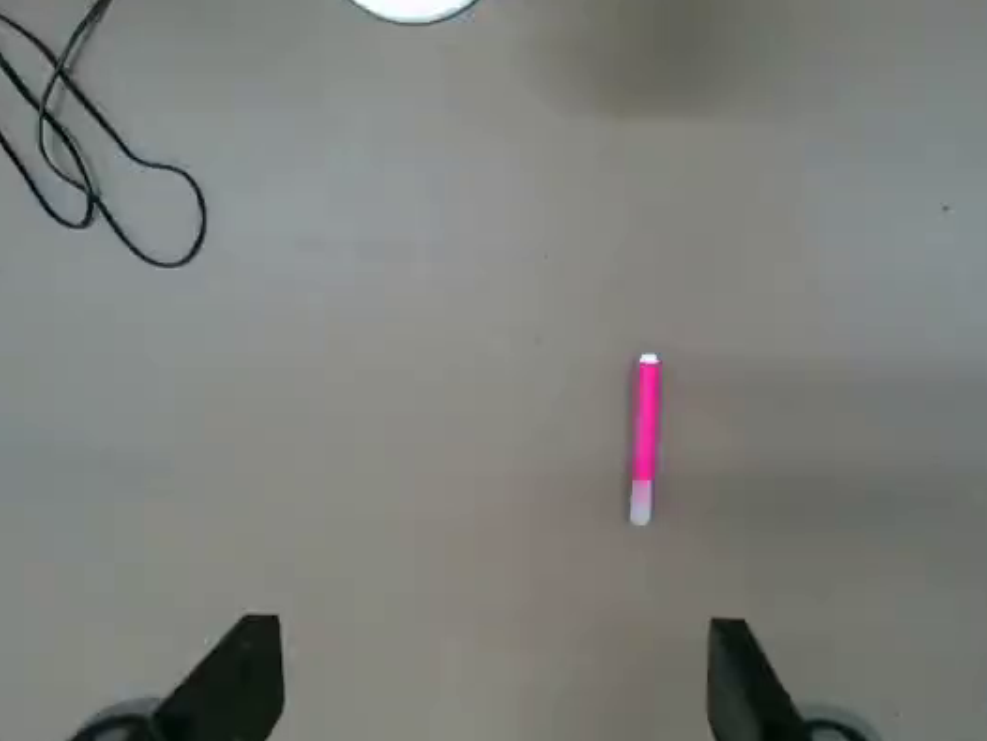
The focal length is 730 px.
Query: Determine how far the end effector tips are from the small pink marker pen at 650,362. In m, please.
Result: 0.407 meters
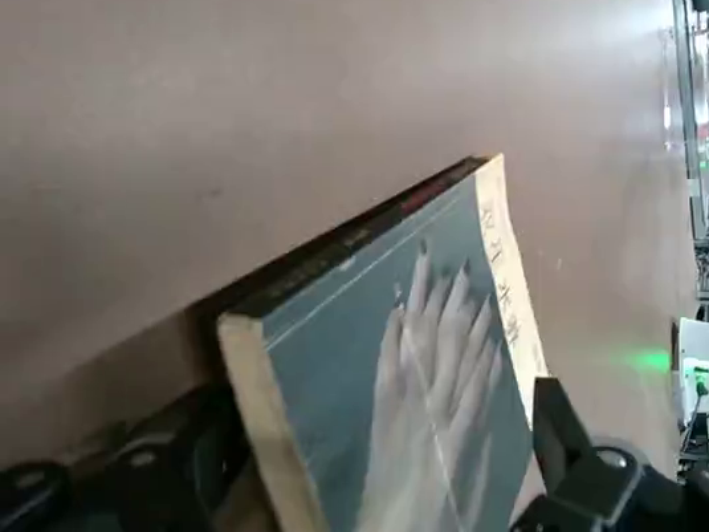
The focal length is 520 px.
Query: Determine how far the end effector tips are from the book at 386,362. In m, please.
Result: 0.012 meters
